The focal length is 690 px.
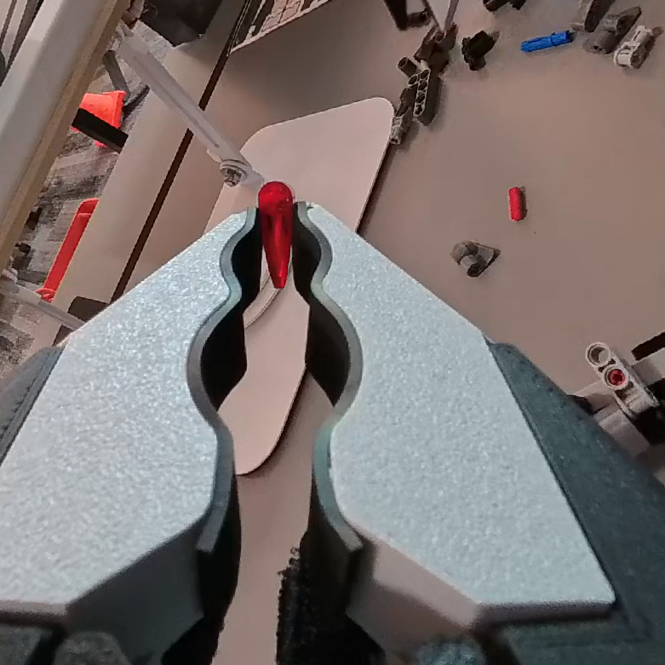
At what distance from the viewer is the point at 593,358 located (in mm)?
212

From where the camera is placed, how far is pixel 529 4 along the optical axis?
0.335 metres

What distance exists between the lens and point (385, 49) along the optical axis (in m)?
0.412

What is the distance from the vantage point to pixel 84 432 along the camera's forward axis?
0.262 ft
